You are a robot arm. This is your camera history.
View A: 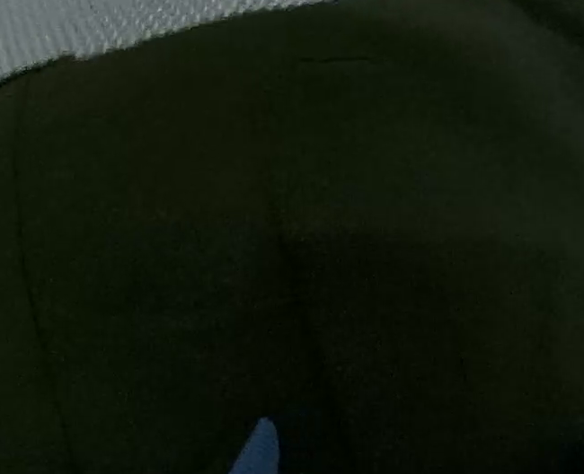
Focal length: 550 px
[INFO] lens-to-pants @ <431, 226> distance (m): 0.128
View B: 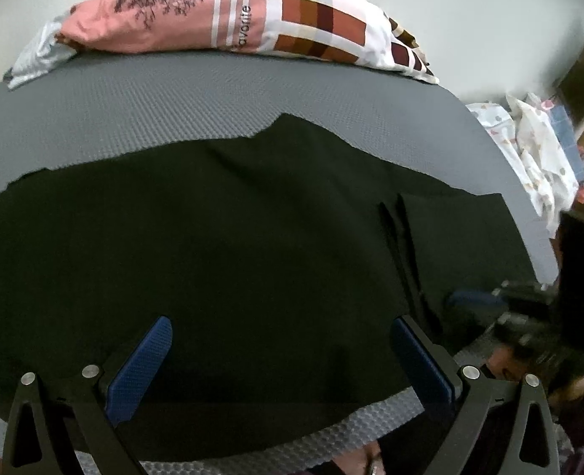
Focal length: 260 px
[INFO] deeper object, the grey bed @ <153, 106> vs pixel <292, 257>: grey bed @ <153, 106>
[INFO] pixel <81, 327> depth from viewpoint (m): 0.100
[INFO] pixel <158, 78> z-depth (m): 0.250
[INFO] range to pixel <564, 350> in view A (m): 0.115
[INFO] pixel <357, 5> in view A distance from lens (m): 0.169
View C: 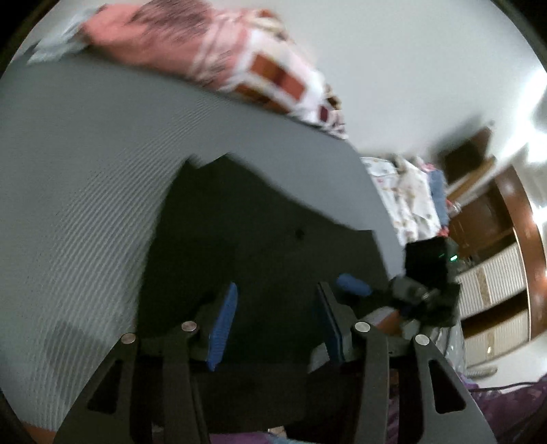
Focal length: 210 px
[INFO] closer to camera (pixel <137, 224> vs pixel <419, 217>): pixel <137, 224>
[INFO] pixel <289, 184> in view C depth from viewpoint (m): 0.341
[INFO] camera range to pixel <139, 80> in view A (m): 0.150
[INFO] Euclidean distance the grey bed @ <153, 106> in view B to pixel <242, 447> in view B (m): 0.306
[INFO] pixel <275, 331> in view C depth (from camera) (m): 0.194
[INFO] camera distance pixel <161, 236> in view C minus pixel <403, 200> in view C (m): -0.761
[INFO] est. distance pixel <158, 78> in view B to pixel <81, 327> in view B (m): 0.298
